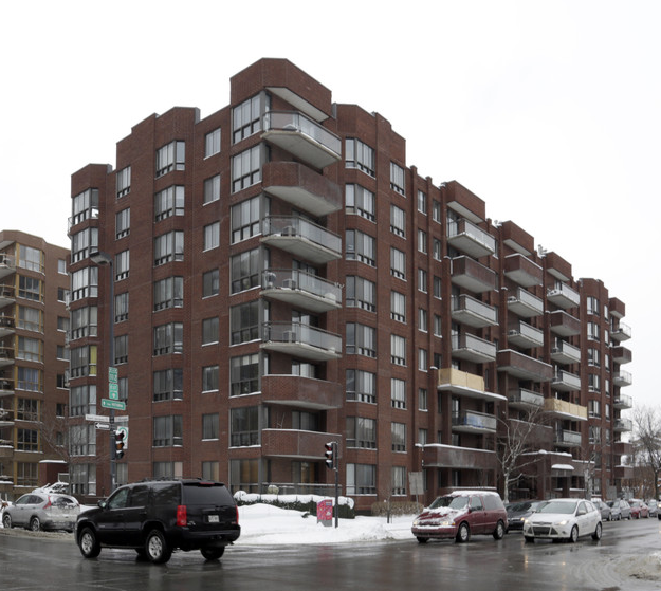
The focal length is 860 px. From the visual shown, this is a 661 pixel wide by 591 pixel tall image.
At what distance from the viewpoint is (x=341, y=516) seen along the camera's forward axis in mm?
41699

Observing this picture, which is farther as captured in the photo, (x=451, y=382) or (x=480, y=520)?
(x=451, y=382)

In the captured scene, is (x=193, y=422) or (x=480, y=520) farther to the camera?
(x=193, y=422)

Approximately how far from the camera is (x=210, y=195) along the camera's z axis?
162ft

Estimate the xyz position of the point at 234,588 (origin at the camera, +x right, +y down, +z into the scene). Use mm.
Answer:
(-1681, 5116, 14943)

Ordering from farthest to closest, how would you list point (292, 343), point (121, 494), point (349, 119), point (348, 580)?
point (349, 119), point (292, 343), point (121, 494), point (348, 580)

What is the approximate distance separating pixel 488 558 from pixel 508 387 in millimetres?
47160

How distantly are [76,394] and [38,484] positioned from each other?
58.9ft

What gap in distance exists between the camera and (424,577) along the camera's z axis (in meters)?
17.1

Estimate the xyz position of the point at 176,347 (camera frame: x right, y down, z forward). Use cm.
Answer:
(-887, 298, 4918)

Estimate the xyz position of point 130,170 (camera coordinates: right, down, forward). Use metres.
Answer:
(-12.66, -7.91, 54.26)

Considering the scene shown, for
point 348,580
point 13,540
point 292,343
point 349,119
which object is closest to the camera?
point 348,580

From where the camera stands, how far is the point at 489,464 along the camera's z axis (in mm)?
60079

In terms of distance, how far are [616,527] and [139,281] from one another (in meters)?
30.5

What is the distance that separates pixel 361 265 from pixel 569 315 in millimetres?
36707

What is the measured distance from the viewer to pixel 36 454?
74896 millimetres

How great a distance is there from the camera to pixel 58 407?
78.3 meters

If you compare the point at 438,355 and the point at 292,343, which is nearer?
the point at 292,343

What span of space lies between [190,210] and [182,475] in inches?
598

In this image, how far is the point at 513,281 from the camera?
239 feet

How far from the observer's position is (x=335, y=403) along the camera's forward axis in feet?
147

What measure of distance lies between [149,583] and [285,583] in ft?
8.23

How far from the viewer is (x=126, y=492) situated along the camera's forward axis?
20.7 meters
